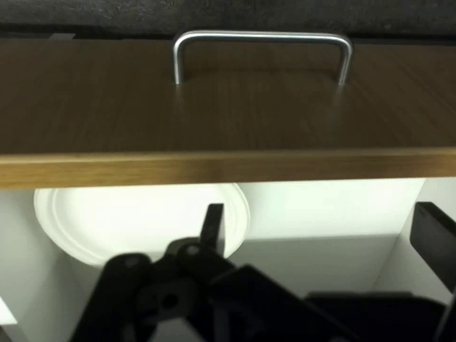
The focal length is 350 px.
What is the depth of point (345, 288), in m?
0.463
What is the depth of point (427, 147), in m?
0.172
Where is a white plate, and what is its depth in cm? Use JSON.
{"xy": [133, 218], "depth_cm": 32.1}
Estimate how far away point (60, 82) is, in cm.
20.2
